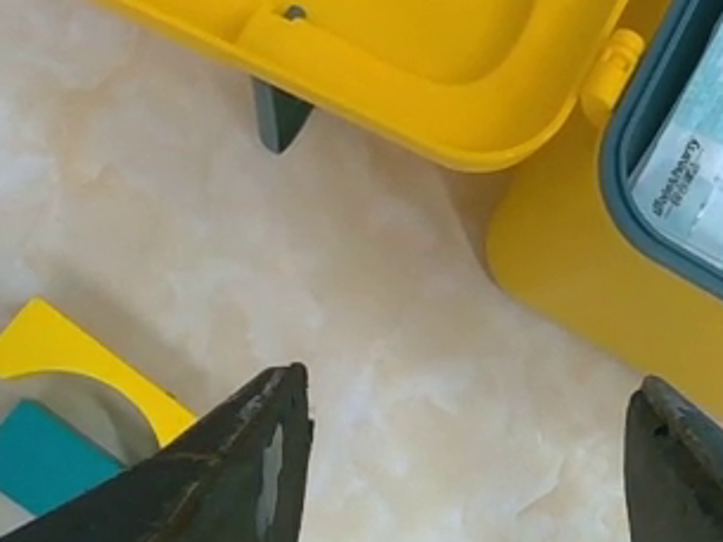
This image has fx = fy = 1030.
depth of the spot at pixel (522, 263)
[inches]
12.5 in
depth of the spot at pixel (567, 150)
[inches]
9.9 in
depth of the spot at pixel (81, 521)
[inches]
3.7 in
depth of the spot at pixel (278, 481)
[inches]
5.0 in
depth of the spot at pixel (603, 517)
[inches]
13.8 in
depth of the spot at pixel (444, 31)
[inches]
10.8 in
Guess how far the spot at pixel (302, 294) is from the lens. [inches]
13.6 in
